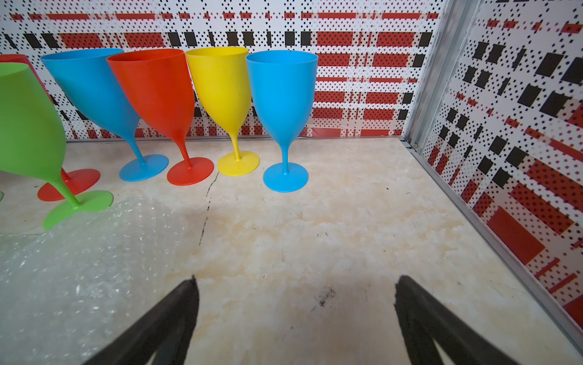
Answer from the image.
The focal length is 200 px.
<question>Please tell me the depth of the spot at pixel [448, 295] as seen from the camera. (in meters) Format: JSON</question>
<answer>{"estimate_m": 0.202}</answer>
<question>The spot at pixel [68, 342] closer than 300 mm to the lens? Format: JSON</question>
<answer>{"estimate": true}</answer>
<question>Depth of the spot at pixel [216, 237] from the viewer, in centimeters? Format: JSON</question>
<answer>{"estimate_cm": 25.5}</answer>
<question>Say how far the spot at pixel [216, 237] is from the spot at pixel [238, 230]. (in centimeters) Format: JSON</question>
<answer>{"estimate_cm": 2.8}</answer>
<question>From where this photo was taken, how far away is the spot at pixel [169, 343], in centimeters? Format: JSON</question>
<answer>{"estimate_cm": 8.2}</answer>
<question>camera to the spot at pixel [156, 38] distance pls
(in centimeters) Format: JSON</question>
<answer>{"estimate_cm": 38.7}</answer>
